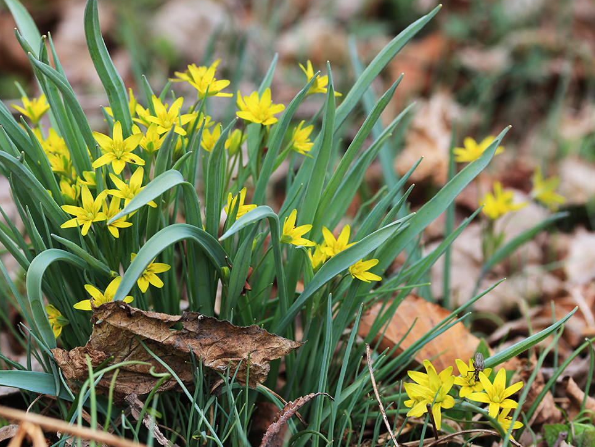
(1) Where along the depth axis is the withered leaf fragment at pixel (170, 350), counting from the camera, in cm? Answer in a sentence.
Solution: Relative to the camera, the withered leaf fragment at pixel (170, 350) sits at a depth of 38.6 cm.
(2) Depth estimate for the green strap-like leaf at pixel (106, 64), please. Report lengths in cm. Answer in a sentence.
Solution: As far as I can tell, the green strap-like leaf at pixel (106, 64) is 38.9 cm from the camera.
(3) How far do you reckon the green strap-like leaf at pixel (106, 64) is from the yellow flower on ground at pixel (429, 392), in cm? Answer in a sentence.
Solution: The distance separating the green strap-like leaf at pixel (106, 64) and the yellow flower on ground at pixel (429, 392) is roughly 21.2 cm.
